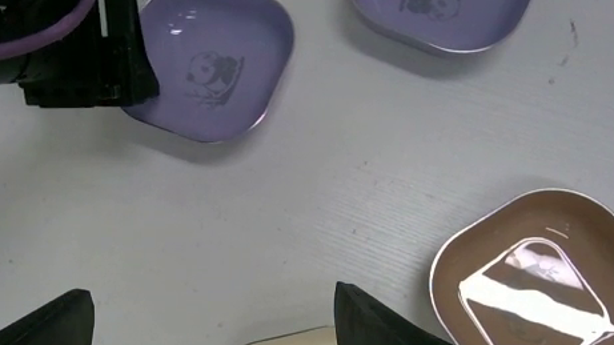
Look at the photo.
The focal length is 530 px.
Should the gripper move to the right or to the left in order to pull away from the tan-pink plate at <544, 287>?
left
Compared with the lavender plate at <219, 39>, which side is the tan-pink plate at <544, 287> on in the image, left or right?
right
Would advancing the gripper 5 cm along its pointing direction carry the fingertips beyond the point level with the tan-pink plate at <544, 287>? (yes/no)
no
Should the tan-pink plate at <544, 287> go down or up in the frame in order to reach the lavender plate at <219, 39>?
up
